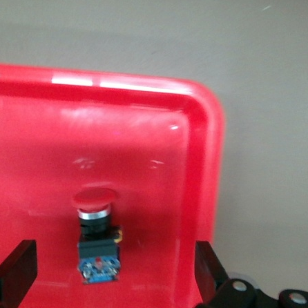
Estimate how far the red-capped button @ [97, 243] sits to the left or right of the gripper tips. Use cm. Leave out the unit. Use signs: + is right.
-2.1
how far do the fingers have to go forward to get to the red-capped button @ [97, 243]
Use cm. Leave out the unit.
6.0
